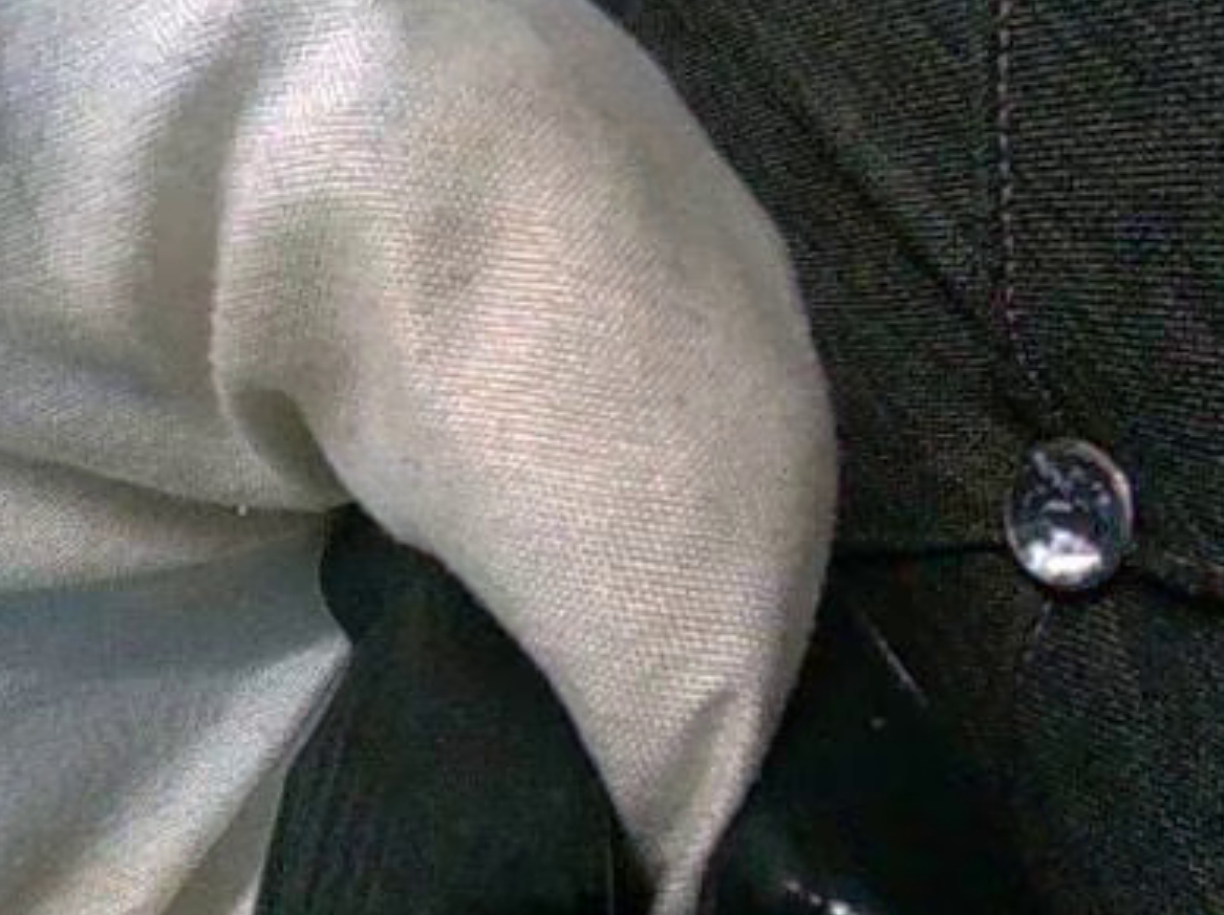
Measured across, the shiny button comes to 0.5 inches.
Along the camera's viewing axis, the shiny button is 4.5 inches out.
